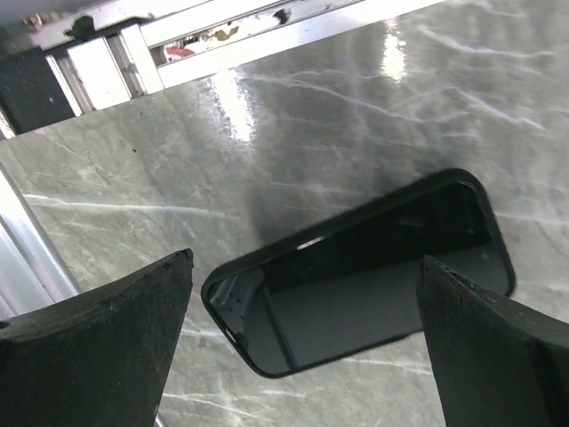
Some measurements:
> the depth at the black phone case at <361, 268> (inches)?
It's about 7.6 inches away.
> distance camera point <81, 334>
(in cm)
Its depth is about 8.4 centimetres.
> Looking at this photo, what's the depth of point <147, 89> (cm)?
Depth: 17.9 centimetres.
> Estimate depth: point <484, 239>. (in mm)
175 millimetres, roughly.
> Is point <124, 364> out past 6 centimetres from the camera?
Yes
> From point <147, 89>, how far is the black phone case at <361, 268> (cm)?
They're about 13.2 centimetres apart.
